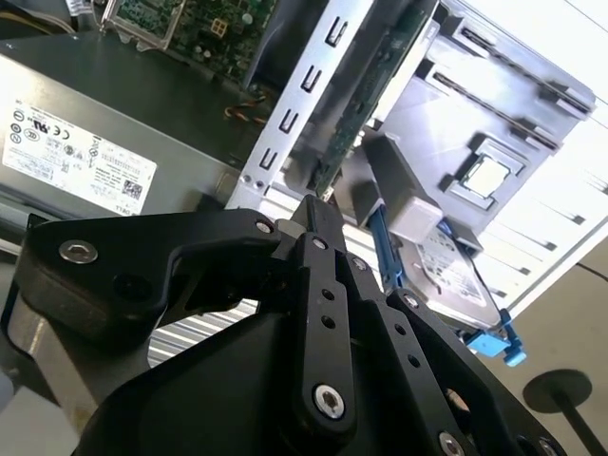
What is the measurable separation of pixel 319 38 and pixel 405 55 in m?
0.111

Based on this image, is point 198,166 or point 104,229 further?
point 198,166

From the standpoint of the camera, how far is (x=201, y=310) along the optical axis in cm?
9.9

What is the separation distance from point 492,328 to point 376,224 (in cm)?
12.5

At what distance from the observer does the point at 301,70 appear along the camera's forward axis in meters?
0.169

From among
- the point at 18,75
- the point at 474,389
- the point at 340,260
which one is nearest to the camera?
the point at 474,389

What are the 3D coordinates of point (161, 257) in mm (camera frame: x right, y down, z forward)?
(-31, 7, 80)

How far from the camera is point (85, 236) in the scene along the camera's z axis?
0.248 feet

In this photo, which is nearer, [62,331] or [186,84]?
[62,331]

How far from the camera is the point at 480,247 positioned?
0.370 m

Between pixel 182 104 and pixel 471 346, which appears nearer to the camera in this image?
pixel 182 104

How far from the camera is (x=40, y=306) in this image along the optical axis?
2.63 inches

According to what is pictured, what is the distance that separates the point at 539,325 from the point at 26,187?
1.896 metres

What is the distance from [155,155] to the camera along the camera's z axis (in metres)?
0.206

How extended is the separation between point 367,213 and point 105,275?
30.2 cm

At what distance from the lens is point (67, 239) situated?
7.2 centimetres

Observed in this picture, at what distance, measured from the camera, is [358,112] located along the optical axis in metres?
0.285

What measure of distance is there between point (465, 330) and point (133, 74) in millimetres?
293

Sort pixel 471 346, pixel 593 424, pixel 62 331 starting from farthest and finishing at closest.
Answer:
1. pixel 593 424
2. pixel 471 346
3. pixel 62 331

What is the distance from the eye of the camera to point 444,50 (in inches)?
12.19

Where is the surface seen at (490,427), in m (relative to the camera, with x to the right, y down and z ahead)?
(0.041, 0.043, 0.081)

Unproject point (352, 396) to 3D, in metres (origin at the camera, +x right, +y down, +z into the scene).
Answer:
(0.009, 0.030, 0.066)

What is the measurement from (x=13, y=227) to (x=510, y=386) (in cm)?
215.4
